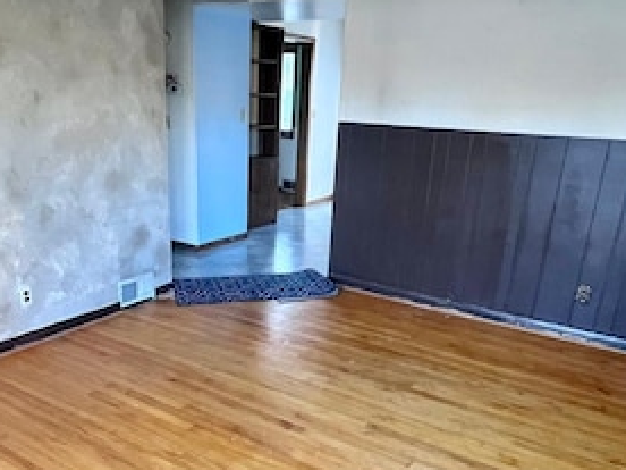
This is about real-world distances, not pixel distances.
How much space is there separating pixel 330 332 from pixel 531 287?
4.94 feet

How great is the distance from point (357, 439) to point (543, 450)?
875 mm

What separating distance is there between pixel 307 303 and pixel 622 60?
2.61 m

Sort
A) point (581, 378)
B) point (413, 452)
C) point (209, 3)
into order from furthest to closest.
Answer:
point (209, 3) → point (581, 378) → point (413, 452)

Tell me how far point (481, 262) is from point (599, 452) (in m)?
1.90

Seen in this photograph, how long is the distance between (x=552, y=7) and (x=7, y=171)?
353 cm

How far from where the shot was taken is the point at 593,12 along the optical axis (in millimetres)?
3921

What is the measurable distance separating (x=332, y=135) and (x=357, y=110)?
432 centimetres

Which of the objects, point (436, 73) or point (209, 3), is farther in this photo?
point (209, 3)

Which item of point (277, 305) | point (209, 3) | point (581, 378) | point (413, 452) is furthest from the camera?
point (209, 3)

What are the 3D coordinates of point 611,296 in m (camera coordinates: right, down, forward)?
(1.98, 0.46, 3.95)

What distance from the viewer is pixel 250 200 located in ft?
22.5

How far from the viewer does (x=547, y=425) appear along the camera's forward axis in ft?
9.45

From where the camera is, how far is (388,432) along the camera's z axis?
8.96 feet

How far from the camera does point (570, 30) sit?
399 centimetres

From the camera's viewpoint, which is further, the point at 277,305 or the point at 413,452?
the point at 277,305

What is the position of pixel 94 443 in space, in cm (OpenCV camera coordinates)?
(-101, 97, 248)

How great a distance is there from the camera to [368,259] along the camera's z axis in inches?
192

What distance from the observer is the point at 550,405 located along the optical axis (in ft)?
10.1

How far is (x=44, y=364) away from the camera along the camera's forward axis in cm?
327

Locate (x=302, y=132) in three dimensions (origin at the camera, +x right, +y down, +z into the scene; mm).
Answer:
(-175, -1327, 8390)

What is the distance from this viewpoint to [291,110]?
8.47m

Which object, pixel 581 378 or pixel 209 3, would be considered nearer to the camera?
pixel 581 378
